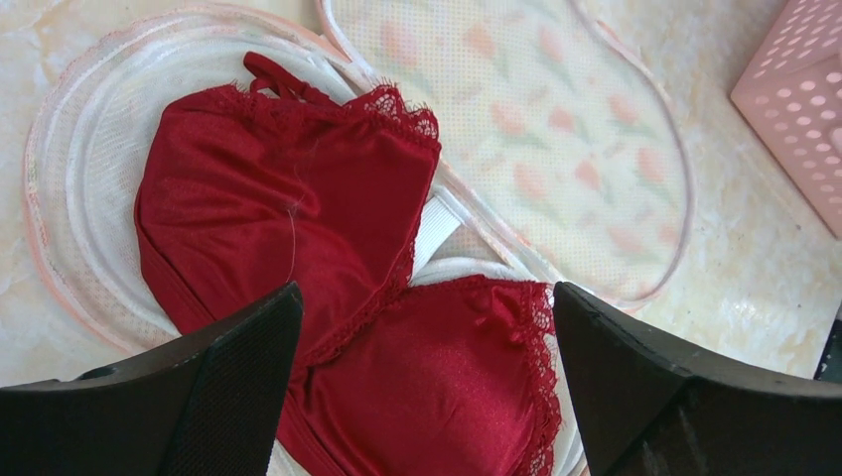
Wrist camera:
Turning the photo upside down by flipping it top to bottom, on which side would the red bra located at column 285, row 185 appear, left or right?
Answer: Left.
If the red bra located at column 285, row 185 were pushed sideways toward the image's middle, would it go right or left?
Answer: Right.
